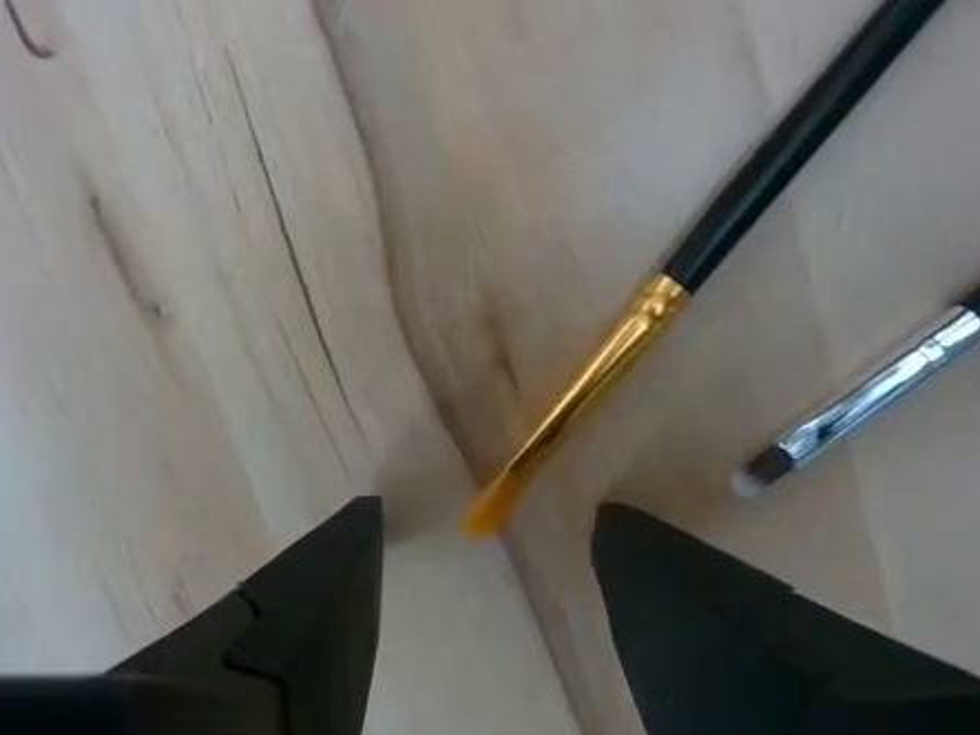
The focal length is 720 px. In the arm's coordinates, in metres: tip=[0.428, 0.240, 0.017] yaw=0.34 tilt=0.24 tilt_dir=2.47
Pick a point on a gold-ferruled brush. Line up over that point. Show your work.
Gold-ferruled brush: pixel (666, 291)
Spot straight below the gripper: (495, 530)
Gap right in the picture ~ 0.023 m
Gap up in the picture ~ 0.036 m
Picture right, in the arm's axes = (cos(yaw), sin(yaw)) = (cos(0.34), sin(0.34)) = (0.943, 0.333)
Picture up, in the arm's axes = (-sin(yaw), cos(yaw)) = (-0.333, 0.943)
Move = gap right * picture right + gap up * picture up = 0.023 * (0.943, 0.333) + 0.036 * (-0.333, 0.943) = (0.010, 0.042) m
Goal = tip + move = (0.428, 0.240) + (0.010, 0.042) = (0.438, 0.282) m
Length of the move = sqrt(0.010**2 + 0.042**2) = 0.043 m
Lined up before moving (within 0.02 m)? 0.043 >= 0.02, so no
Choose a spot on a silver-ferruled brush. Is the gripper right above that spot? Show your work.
Silver-ferruled brush: pixel (888, 384)
Spot straight below the gripper: (495, 530)
Gap right in the picture ~ 0.055 m
Gap up in the picture ~ 0.023 m
Picture right, in the arm's axes = (cos(yaw), sin(yaw)) = (cos(0.34), sin(0.34)) = (0.943, 0.333)
Picture up, in the arm's axes = (-sin(yaw), cos(yaw)) = (-0.333, 0.943)
Move = gap right * picture right + gap up * picture up = 0.055 * (0.943, 0.333) + 0.023 * (-0.333, 0.943) = (0.044, 0.040) m
Goal = tip + move = (0.428, 0.240) + (0.044, 0.040) = (0.472, 0.280) m
Length of the move = sqrt(0.044**2 + 0.040**2) = 0.059 m
Lined up (within 0.02 m)? 0.059 >= 0.02, so no
